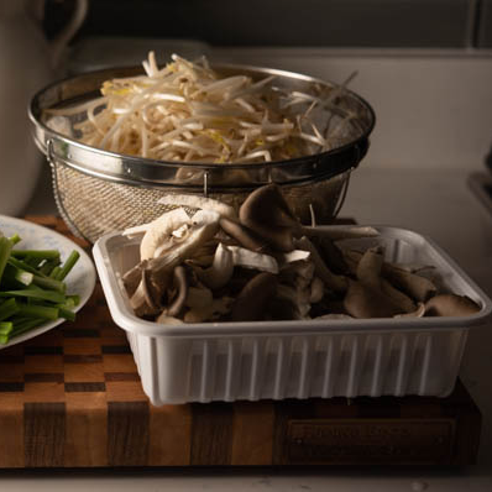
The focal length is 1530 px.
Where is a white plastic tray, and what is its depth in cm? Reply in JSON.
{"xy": [297, 341], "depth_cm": 80.2}
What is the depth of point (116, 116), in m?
1.00
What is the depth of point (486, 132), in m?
1.24
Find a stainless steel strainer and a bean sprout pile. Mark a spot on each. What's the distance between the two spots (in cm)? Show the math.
Stainless steel strainer: pixel (145, 179), depth ≈ 92.1 cm
Bean sprout pile: pixel (197, 116), depth ≈ 95.9 cm
Difference across the image ≈ 5.3 cm
Depth difference = 95.9 − 92.1 = 3.8 cm
Distance = √(difference across the image² + depth difference²) = √(5.3² + 3.8²) = 6.5 cm
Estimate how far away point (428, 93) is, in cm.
123.4
